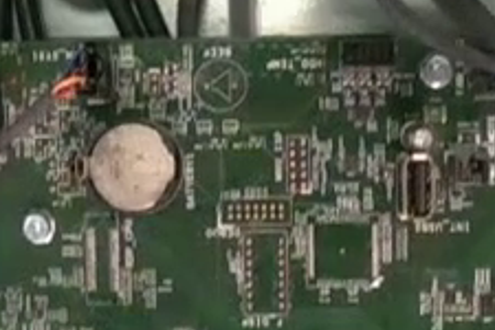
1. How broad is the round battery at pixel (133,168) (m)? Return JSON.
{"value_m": 0.022}
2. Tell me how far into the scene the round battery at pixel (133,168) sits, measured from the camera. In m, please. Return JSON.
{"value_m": 0.201}
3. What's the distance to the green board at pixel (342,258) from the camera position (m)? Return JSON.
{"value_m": 0.207}
